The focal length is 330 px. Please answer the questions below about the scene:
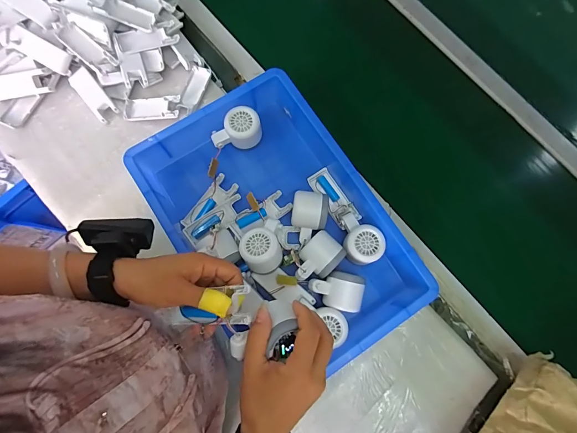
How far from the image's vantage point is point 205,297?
32.7cm

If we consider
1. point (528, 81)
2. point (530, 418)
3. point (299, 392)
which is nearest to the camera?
point (299, 392)

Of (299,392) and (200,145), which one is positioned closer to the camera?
(299,392)

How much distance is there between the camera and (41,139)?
1.879 ft

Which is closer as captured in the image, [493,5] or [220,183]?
[220,183]

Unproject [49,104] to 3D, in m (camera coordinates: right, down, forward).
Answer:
(-0.425, -0.199, 0.584)

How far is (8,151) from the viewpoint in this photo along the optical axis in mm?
567

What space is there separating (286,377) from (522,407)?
1.139 feet

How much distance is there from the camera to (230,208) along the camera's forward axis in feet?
1.75

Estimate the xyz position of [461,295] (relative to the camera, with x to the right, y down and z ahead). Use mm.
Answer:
(287, 131, 544)

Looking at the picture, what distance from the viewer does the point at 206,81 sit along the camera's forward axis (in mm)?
596

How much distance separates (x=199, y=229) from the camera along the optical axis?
1.686 ft

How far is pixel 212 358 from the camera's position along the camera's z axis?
0.44m

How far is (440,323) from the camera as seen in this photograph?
521 mm

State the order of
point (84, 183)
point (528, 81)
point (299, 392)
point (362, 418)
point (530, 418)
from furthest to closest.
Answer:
point (528, 81) → point (84, 183) → point (362, 418) → point (530, 418) → point (299, 392)

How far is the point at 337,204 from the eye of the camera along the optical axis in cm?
55.0

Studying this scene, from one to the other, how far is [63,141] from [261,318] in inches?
19.41

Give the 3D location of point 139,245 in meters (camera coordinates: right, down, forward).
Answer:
(-0.164, 0.031, 0.362)

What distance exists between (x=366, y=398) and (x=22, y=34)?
0.82m

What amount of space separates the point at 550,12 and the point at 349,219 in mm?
637

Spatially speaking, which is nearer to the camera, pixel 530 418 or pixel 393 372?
pixel 530 418

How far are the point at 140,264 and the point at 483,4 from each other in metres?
0.80

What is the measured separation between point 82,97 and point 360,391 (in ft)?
2.23
